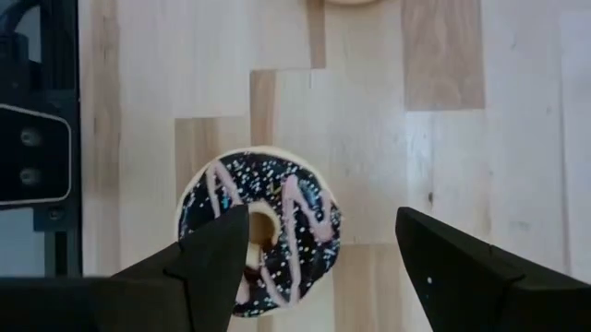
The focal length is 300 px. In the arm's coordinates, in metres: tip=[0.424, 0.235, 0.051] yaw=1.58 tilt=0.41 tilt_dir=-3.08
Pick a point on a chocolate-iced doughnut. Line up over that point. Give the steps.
Chocolate-iced doughnut: at (281, 231)
Where the gripper would land: (320, 210)
Gap right in the picture ≈ -0.018 m
Gap up in the picture ≈ -0.010 m
Picture right, in the arm's axes = (cos(yaw), sin(yaw)) = (cos(1.58), sin(1.58)) = (-0.009, 1.000)
Picture up, in the arm's axes = (-sin(yaw), cos(yaw)) = (-1.000, -0.009)
Move = gap right × picture right + gap up × picture up = -0.018 × (-0.009, 1.000) + (-0.010) × (-1.000, -0.009) = (0.010, -0.018) m
Goal = tip + move = (0.424, 0.235) + (0.010, -0.018) = (0.434, 0.217) m
Length of the move = √(0.010² + (-0.018)²) = 0.021 m
Lined up before moving (within 0.02 m)? 0.021 ≥ 0.02, so no
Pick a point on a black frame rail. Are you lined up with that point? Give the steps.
Black frame rail: at (37, 148)
Where the gripper would land: (320, 210)
Gap right in the picture ≈ -0.131 m
Gap up in the picture ≈ 0.028 m
Picture right, in the arm's axes = (cos(yaw), sin(yaw)) = (cos(1.58), sin(1.58)) = (-0.009, 1.000)
Picture up, in the arm's axes = (-sin(yaw), cos(yaw)) = (-1.000, -0.009)
Move = gap right × picture right + gap up × picture up = -0.131 × (-0.009, 1.000) + 0.028 × (-1.000, -0.009) = (-0.027, -0.131) m
Goal = tip + move = (0.424, 0.235) + (-0.027, -0.131) = (0.397, 0.104) m
Length of the move = √((-0.027)² + (-0.131)²) = 0.134 m
Lined up (within 0.02 m)? 0.134 ≥ 0.02, so no
